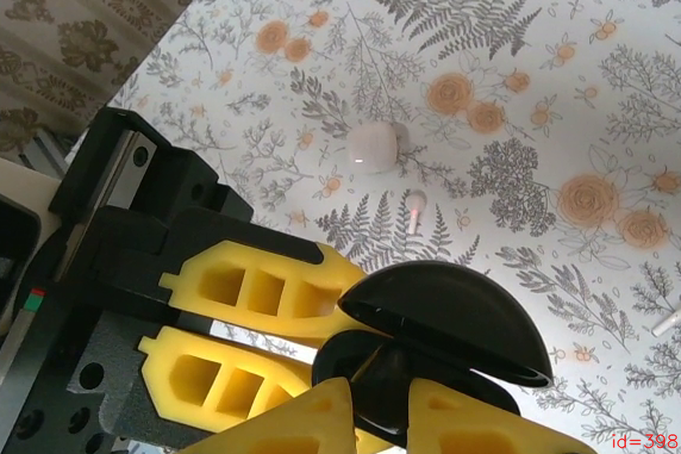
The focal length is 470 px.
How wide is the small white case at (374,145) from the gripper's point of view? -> Around 0.042 m, I'd say.
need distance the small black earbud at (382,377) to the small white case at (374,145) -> That's roughly 0.324 m.
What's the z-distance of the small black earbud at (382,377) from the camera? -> The camera is 0.089 m from the small black earbud at (382,377).
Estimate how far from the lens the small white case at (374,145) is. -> Approximately 0.398 m.
